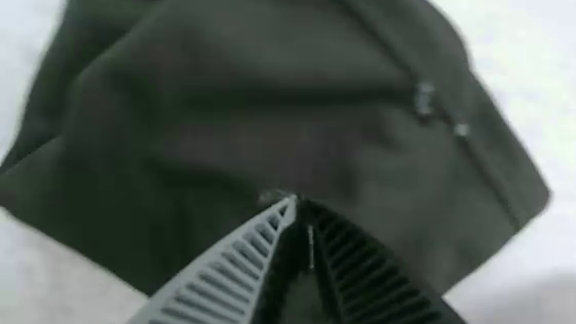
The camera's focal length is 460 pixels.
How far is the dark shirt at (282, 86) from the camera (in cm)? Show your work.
True size ≈ 17.8 cm
Endpoints: (33, 86), (481, 86)
Size in the image = 481 − 33 = 448 px
Distance = focal length × true size / size in the image = 460 × 17.8 / 448 = 18.3 cm
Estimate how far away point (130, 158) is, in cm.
18.5
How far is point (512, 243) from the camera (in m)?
0.200
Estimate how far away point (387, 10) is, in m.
0.169
